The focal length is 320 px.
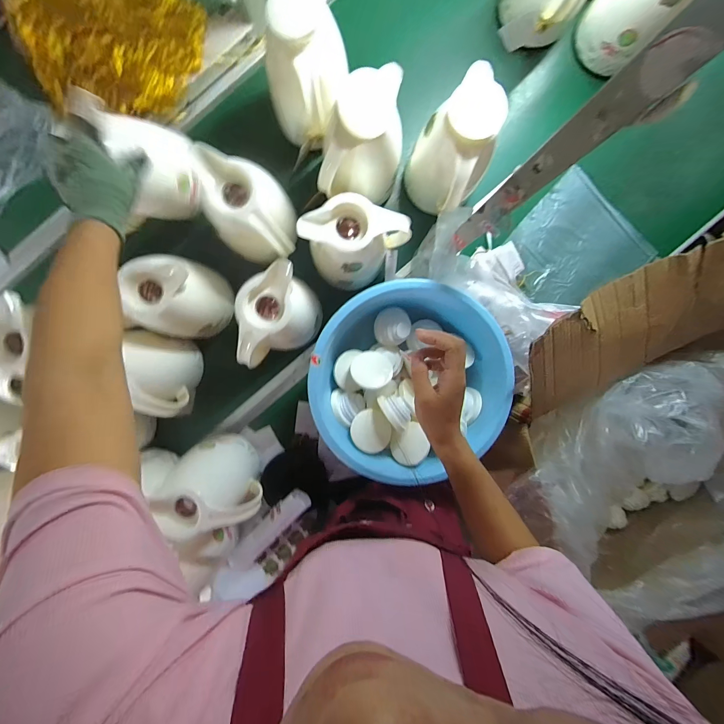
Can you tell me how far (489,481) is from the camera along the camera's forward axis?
41.3 cm

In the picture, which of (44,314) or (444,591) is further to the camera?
(44,314)

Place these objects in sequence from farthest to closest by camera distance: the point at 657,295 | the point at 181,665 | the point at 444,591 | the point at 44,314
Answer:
the point at 657,295, the point at 44,314, the point at 444,591, the point at 181,665

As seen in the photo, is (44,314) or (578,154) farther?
(44,314)

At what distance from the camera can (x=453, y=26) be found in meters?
0.692

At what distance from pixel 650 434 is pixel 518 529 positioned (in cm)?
38.8

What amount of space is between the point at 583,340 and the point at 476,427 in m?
0.243

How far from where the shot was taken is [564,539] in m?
0.660

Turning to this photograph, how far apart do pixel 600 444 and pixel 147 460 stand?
0.938 meters

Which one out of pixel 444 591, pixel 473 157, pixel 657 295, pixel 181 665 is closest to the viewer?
pixel 181 665

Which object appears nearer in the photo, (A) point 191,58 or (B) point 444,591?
(B) point 444,591

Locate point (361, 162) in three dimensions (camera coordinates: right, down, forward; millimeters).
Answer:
(-1, -336, 545)

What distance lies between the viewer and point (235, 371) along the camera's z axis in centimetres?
77.6

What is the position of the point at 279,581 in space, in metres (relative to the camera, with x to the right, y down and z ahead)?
(-0.074, 0.199, 0.294)

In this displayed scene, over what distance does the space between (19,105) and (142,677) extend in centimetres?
97.5

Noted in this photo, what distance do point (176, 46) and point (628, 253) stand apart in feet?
3.406

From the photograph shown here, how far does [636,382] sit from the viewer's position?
0.664 metres

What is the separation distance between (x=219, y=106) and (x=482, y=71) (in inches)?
20.76

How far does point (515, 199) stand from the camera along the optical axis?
35.8 cm

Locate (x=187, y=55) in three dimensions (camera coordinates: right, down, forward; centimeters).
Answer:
(-32.4, -56.9, 60.1)

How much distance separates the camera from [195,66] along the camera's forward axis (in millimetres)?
610

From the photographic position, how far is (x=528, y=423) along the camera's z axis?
67.3cm

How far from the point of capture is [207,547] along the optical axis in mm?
619
